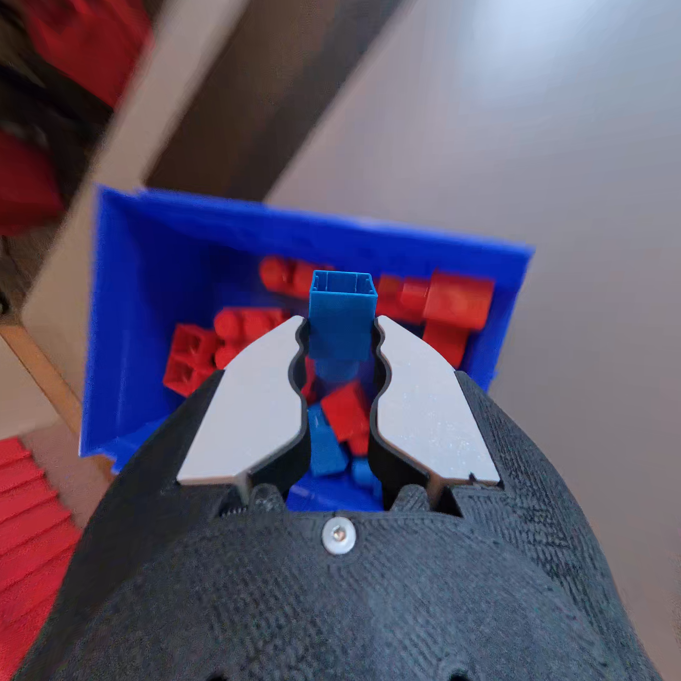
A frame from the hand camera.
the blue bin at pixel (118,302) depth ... 23.1 cm.
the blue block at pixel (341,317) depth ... 12.9 cm.
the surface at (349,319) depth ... 13.0 cm.
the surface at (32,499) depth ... 34.3 cm.
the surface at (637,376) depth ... 21.1 cm.
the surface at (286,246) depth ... 22.4 cm.
